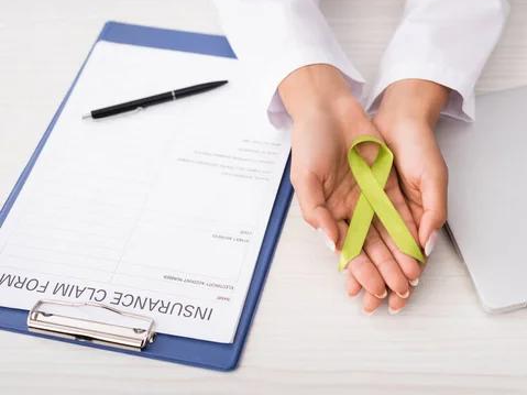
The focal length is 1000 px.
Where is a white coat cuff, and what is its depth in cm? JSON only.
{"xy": [435, 75], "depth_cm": 92.5}
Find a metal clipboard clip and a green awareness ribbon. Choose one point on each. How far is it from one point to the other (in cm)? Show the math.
Metal clipboard clip: pixel (91, 327), depth ≈ 78.4 cm
Green awareness ribbon: pixel (374, 205), depth ≈ 83.0 cm
Difference in the image plane ≈ 24.2 cm
Depth difference = 83.0 - 78.4 = 4.6 cm
Total distance = sqrt(difference in the image plane^2 + depth difference^2) = sqrt(24.2^2 + 4.6^2) = 24.6 cm
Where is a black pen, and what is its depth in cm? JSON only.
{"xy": [153, 100], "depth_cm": 94.0}
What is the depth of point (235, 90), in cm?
96.0
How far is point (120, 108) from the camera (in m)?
0.932
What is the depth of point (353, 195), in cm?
85.8
